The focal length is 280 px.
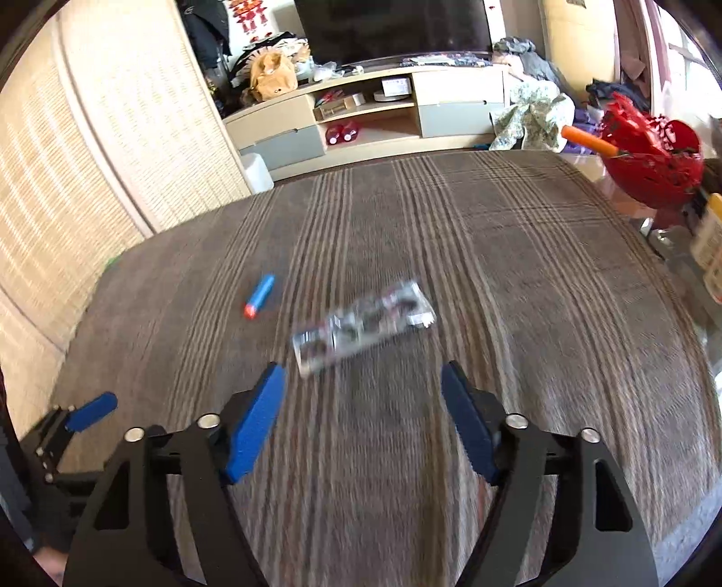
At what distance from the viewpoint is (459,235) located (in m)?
0.255

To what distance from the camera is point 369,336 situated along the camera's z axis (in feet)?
0.680

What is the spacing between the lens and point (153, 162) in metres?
0.559

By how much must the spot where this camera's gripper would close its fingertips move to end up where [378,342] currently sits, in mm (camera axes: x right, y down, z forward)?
(12, -4, 73)

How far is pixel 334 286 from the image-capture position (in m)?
0.249

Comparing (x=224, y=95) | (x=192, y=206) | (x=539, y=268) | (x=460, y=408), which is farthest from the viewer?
(x=224, y=95)

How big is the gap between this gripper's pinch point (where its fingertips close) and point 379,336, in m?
0.078

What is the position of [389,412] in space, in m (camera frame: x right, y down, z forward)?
(0.019, 0.074, 0.167)

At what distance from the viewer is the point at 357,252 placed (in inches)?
10.66

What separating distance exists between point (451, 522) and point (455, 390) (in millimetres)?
96

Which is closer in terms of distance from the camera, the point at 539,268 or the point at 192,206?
the point at 539,268

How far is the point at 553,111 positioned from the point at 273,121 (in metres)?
1.365

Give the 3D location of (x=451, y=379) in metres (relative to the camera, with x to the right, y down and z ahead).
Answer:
(0.034, 0.031, 0.098)

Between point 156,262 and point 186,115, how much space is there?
61.9 cm

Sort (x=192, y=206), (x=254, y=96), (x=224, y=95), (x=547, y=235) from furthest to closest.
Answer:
1. (x=224, y=95)
2. (x=254, y=96)
3. (x=192, y=206)
4. (x=547, y=235)

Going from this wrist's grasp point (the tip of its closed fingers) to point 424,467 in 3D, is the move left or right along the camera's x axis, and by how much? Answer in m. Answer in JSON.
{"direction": "right", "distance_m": 0.037}

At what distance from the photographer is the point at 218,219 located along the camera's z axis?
1.353ft

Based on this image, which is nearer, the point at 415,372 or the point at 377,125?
the point at 415,372

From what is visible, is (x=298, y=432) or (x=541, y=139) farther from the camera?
(x=541, y=139)

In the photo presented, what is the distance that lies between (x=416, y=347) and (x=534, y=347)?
87 mm

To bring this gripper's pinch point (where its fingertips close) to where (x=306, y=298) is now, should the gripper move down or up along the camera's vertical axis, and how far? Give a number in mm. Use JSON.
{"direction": "up", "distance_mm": 36}

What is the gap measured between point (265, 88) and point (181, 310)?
1.298m

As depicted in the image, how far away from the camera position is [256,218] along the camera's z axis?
0.374 meters

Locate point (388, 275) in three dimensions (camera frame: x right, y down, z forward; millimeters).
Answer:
(24, -19, 243)

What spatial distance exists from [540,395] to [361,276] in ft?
0.579

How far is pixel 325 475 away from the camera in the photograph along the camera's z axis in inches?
5.82

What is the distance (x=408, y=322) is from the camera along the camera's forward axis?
207 millimetres
